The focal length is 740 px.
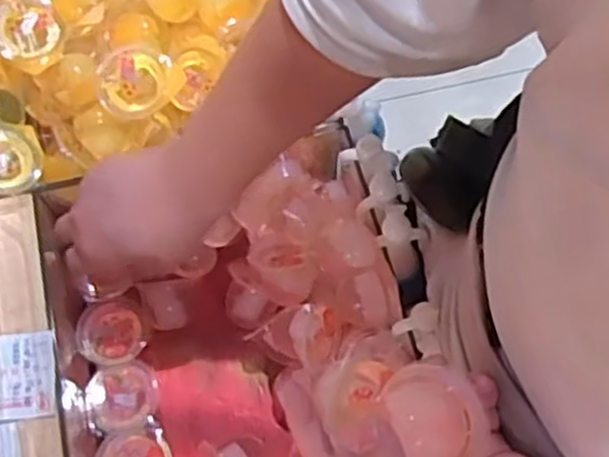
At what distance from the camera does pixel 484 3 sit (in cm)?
35.1

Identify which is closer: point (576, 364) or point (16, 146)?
point (576, 364)

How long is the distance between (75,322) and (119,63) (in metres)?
0.208

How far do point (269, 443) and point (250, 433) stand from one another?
0.70 inches

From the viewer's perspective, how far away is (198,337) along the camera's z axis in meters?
0.616

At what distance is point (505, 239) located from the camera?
371 millimetres

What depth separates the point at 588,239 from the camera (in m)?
0.295

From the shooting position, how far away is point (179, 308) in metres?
0.616

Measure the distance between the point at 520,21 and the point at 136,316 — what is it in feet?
1.248

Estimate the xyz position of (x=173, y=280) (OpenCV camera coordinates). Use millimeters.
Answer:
(-108, 43, 617)

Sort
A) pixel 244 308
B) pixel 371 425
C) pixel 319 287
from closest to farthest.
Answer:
pixel 371 425, pixel 319 287, pixel 244 308

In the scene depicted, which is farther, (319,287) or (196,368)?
(196,368)

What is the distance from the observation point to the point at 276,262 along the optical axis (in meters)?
0.555

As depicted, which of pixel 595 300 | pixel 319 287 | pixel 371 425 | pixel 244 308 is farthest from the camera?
pixel 244 308

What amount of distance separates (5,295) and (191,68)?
0.217 metres

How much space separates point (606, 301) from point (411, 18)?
170mm

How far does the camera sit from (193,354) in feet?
2.013

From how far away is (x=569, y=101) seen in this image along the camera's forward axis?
0.310m

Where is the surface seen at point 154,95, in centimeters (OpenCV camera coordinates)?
(-11.3, -10.0, 56.5)

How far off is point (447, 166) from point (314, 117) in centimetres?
9.0

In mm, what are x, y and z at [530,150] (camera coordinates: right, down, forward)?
(108, -37, 351)

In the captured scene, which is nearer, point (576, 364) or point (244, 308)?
point (576, 364)

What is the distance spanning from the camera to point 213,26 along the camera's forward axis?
23.65 inches
